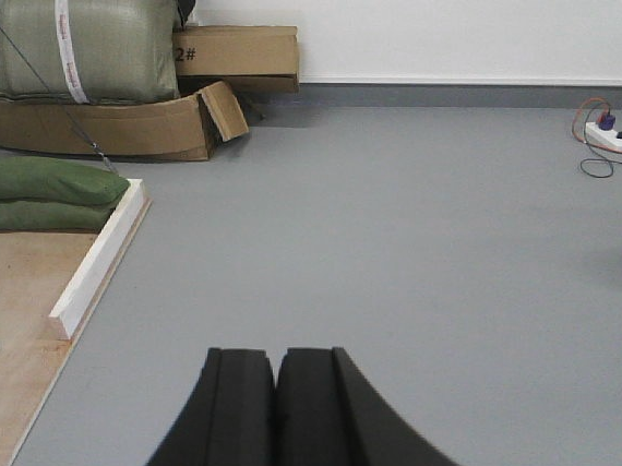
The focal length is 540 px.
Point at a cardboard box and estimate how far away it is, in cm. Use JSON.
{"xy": [255, 59], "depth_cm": 214.5}
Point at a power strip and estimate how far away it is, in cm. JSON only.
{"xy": [599, 136], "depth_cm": 217.1}
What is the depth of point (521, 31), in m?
2.267
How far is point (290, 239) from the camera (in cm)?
170.2
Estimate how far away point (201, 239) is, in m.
1.713
